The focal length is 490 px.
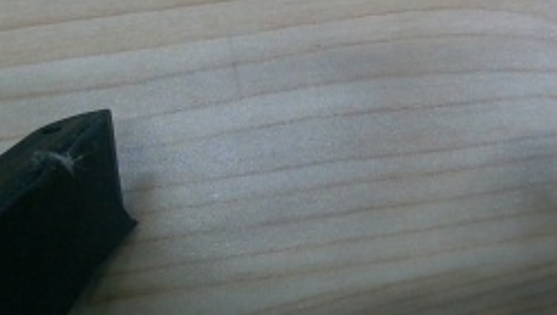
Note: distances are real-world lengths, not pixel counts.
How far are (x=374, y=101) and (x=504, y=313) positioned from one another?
0.172ft

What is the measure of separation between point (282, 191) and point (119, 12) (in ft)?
0.21

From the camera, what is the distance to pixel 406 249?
10.2 cm

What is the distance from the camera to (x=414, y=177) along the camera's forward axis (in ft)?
0.35

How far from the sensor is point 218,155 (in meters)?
0.11

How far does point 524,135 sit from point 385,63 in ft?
0.12

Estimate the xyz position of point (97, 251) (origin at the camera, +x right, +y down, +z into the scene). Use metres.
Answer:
(-0.030, 0.015, 0.083)

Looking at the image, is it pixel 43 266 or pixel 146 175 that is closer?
pixel 43 266

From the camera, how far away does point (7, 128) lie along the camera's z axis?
11.6 cm

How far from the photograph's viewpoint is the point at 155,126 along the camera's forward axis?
115 mm

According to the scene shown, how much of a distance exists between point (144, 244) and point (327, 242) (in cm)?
3.9

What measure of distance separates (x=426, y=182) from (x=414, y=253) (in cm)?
1.6

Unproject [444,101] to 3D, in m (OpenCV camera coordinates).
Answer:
(0.039, -0.013, 0.112)

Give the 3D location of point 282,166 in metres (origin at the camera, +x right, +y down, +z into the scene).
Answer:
(0.001, 0.002, 0.110)

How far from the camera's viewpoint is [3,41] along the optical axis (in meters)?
0.12

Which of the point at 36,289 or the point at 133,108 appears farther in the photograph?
the point at 133,108

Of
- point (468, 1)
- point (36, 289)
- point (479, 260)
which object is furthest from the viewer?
point (468, 1)

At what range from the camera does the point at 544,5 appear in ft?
0.39

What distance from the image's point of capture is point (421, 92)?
0.11 m

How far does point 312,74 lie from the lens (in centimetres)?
11.7

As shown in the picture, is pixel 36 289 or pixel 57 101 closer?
pixel 36 289

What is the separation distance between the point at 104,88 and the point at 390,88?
0.226 feet

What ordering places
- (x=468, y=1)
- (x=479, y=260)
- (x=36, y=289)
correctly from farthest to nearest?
(x=468, y=1) > (x=479, y=260) > (x=36, y=289)
